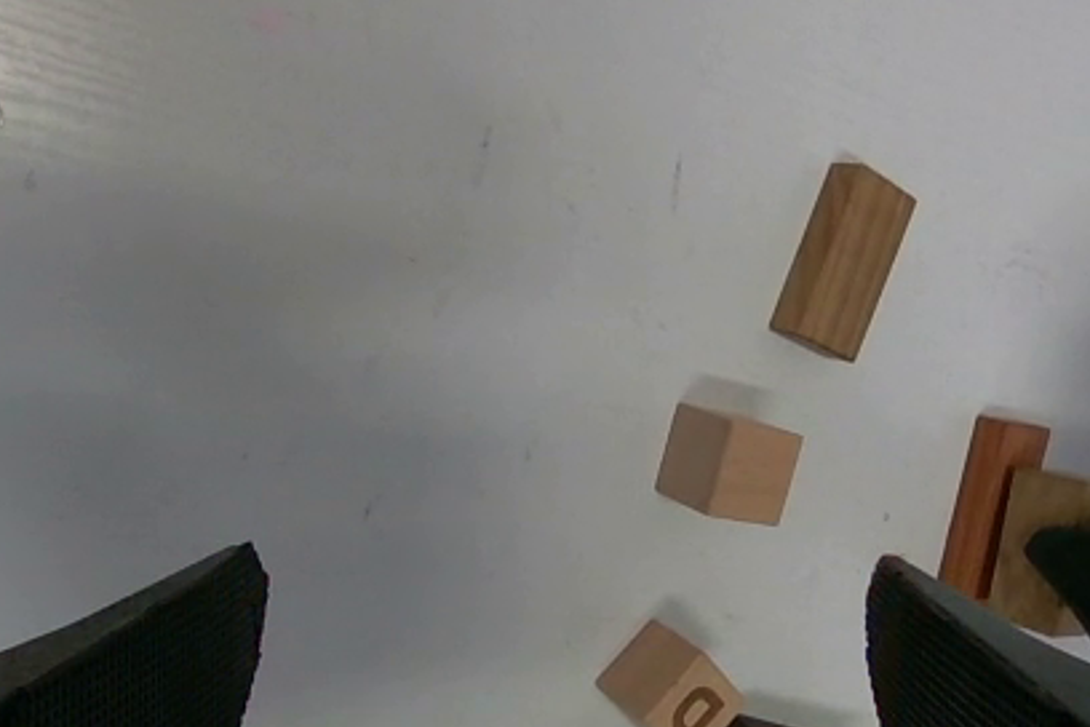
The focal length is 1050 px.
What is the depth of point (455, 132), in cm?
27.9
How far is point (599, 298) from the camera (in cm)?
31.4
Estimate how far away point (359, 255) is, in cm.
27.3
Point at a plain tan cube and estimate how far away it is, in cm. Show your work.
Location: (730, 463)
Endpoints: (667, 449), (790, 484)
Span in the image = √((790 - 667)² + (484 - 449)²) = 128 px
Real span ≈ 4.0 cm
Depth = focal length × real span / span in the image = 1050 × 4.0 / 128 = 32.8 cm
